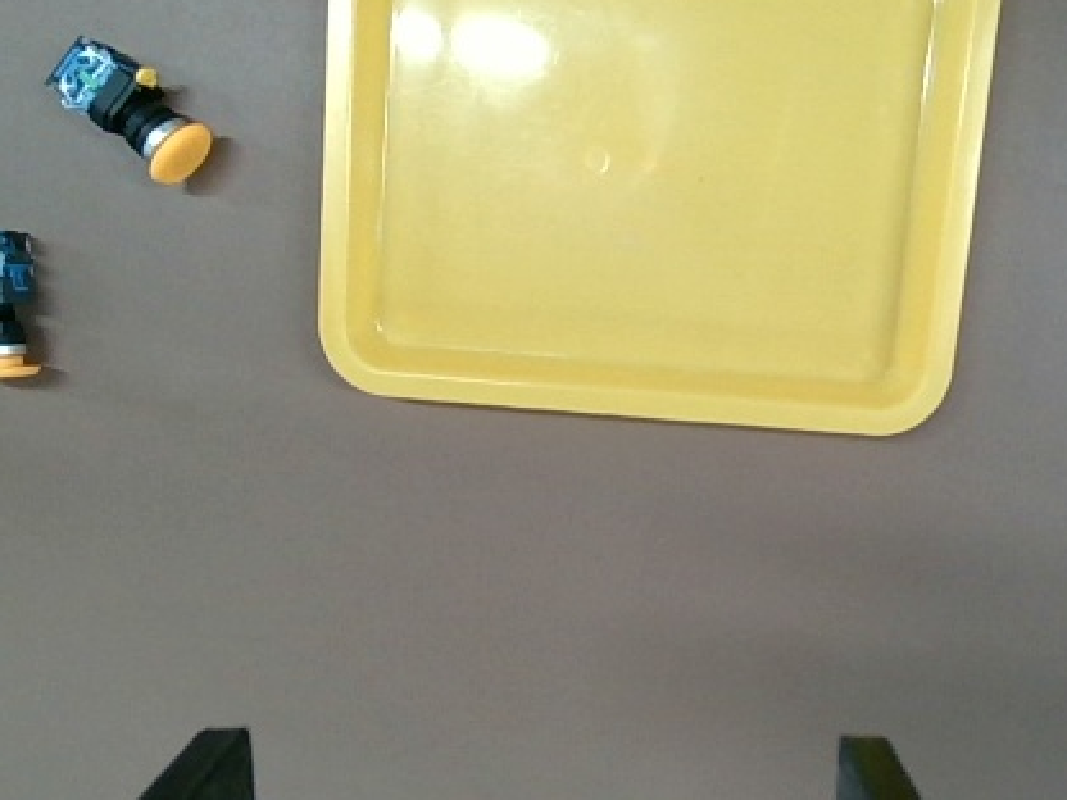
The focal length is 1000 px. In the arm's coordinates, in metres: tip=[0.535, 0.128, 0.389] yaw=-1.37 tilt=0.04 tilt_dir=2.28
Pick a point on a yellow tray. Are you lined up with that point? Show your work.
Yellow tray: pixel (655, 134)
Going straight down, the gripper lands at: (614, 414)
Error right in the picture ≈ 0.023 m
Error up in the picture ≈ 0.148 m
Picture right, in the arm's axes = (cos(yaw), sin(yaw)) = (cos(-1.37), sin(-1.37)) = (0.199, -0.980)
Picture up, in the arm's axes = (-sin(yaw), cos(yaw)) = (0.980, 0.199)
Move = error right * picture right + error up * picture up = 0.023 * (0.199, -0.980) + 0.148 * (0.980, 0.199) = (0.150, 0.007) m
New position = tip + move = (0.535, 0.128) + (0.150, 0.007) = (0.685, 0.135) m
Distance to move = sqrt(0.150^2 + 0.007^2) = 0.150 m
Lined up (within 0.02 m)? 0.150 >= 0.02, so no
